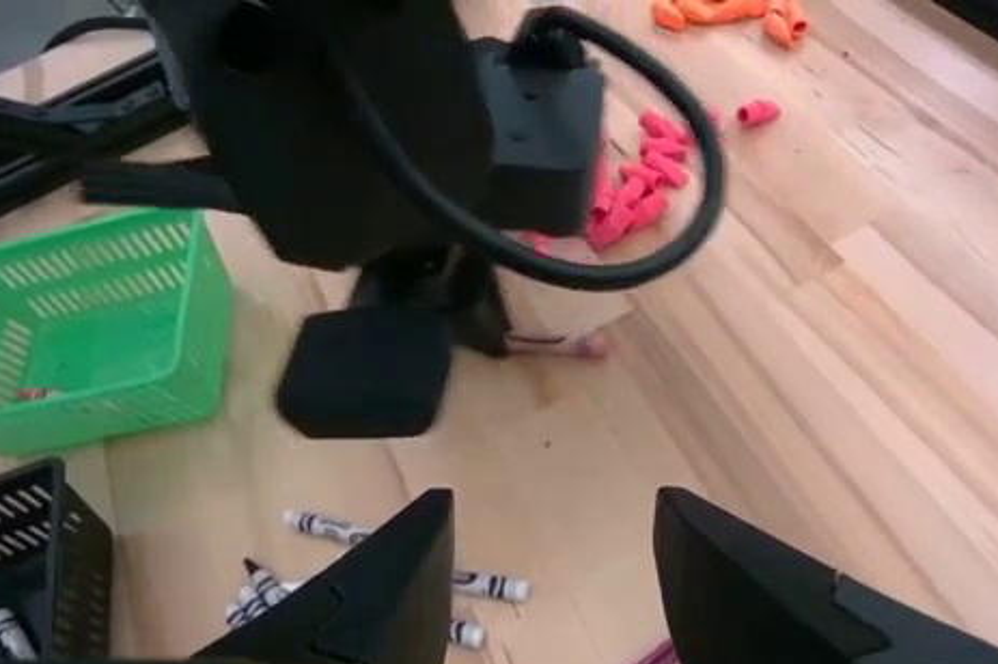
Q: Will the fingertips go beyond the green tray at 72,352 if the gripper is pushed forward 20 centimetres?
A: no
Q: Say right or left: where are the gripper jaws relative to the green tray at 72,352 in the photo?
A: right
